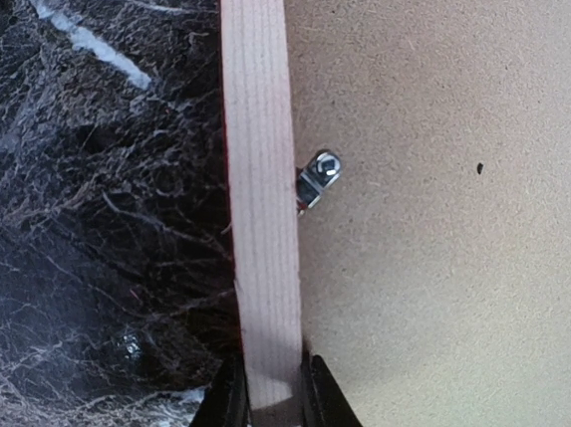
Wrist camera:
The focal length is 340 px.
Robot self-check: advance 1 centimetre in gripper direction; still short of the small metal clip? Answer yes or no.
Yes.
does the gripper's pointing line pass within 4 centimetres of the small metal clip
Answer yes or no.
No.
